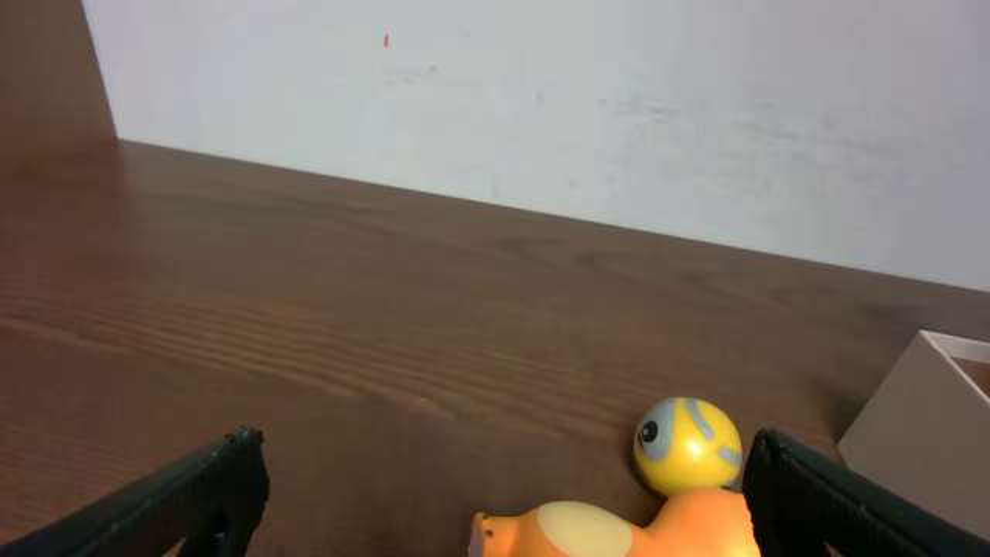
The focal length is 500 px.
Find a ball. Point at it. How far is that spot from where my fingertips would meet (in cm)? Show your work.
Where the fingertips would meet: at (493, 458), depth: about 9.5 cm
Ball: at (686, 440), depth: about 26.4 cm
Ahead = object depth - fingertip depth = 26.4 - 9.5 = 16.9 cm
Right of the fingertips: about 10.0 cm
Down from the fingertips: about 5.1 cm
Total distance = sqrt(ahead^2 + right^2 + down^2) = sqrt(16.9^2 + 10.0^2 + 5.1^2) = 20.3 cm
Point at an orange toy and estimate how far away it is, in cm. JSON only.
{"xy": [703, 526], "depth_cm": 21.3}
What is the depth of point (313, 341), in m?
0.371
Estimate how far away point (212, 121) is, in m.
0.623
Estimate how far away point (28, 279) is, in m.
0.389
